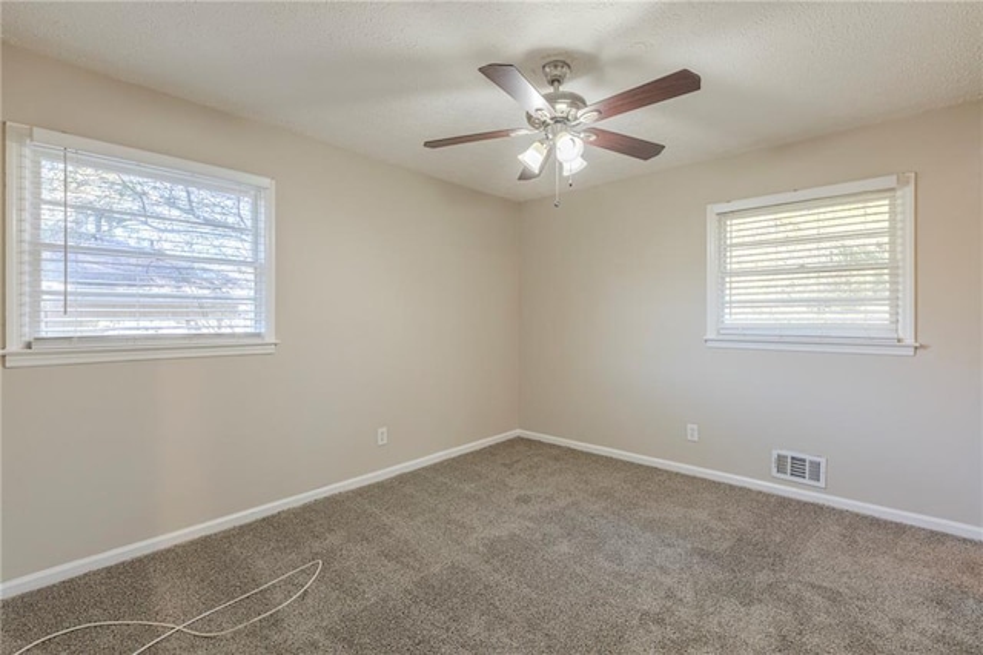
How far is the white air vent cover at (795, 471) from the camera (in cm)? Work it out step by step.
Edge pixels: (771, 464), (825, 473)
Actual size ≈ 36.1 cm
Size in pixels = √((825 - 771)² + (473 - 464)²) = 55 px
Focal length ≈ 470 px
Depth = focal length · actual size / size in pixels = 470 · 36.1 / 55 = 308.5 cm
